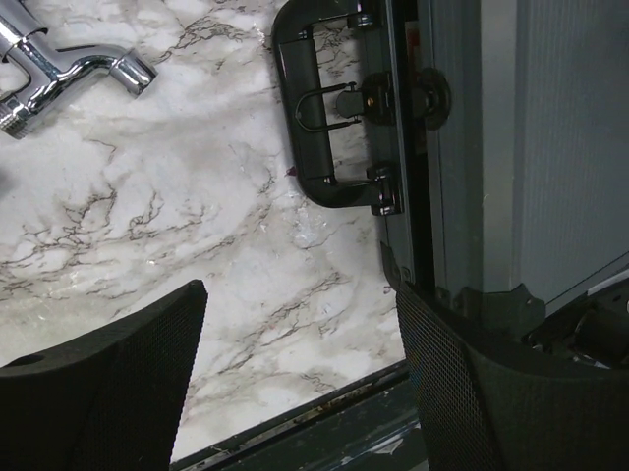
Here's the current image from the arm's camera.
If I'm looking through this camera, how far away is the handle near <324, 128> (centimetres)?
Depth: 25.6 cm.

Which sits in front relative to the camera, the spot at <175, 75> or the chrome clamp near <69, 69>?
The chrome clamp near <69, 69> is nearer.

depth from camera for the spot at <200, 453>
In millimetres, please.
Around 324 mm.

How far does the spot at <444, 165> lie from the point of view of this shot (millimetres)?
I'd say 219 mm.

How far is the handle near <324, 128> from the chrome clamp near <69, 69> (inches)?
5.8 in

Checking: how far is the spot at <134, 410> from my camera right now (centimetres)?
I'd say 9.1 cm.

